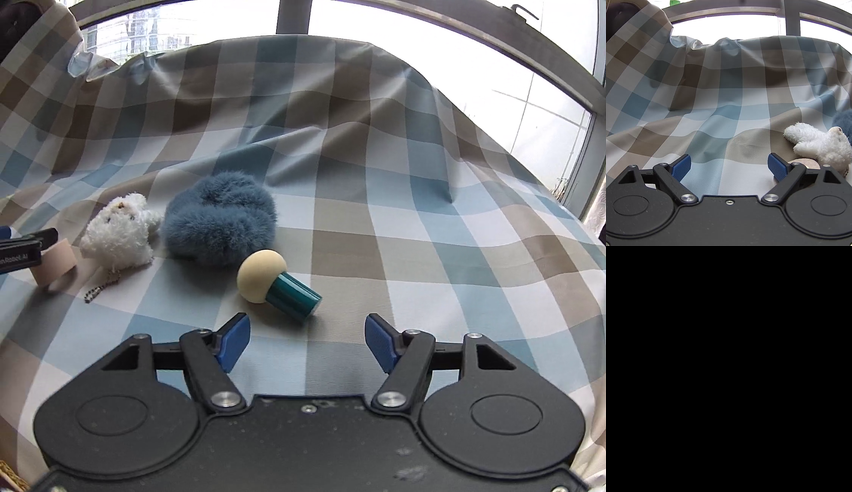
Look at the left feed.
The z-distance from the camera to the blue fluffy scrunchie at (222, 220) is 0.193 m.
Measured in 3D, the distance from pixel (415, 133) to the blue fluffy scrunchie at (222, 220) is 0.320 m.
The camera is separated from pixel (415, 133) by 0.372 m.
